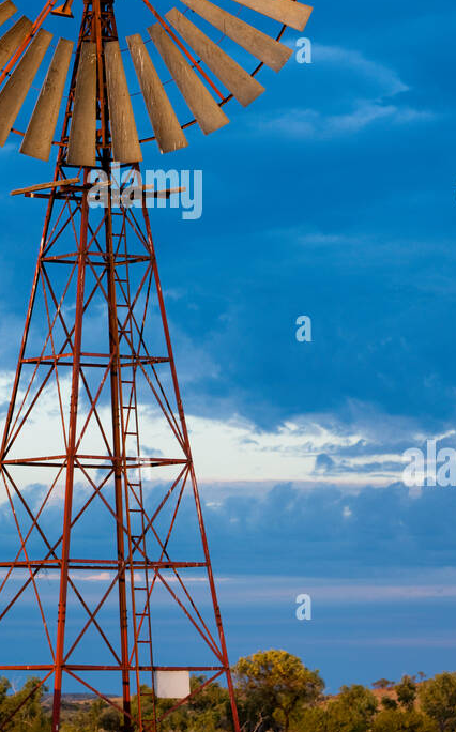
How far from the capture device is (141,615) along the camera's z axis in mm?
23883

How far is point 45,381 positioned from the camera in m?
23.4

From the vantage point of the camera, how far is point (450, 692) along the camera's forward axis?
181ft

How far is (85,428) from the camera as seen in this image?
76.5ft

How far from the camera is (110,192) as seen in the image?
2382 cm

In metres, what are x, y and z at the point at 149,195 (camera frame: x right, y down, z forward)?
(-1.43, -3.11, 24.26)

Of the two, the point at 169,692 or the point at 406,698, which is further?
the point at 406,698

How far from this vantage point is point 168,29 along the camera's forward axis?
2303cm

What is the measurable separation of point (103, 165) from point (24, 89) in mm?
1975

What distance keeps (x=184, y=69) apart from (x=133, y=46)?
3.53 ft

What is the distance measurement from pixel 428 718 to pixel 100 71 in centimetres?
3103

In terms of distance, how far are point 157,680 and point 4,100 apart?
10.2 meters

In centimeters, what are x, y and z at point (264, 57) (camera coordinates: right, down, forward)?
(64, -529, 2269)

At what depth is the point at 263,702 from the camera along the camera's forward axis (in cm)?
5060

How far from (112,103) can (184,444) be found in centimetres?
603

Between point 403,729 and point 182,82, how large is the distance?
29198 millimetres

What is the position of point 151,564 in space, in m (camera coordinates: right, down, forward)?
(-1.34, 3.41, 23.60)

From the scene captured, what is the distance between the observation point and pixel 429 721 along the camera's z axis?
47.2 m

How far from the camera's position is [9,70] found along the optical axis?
23.0 meters
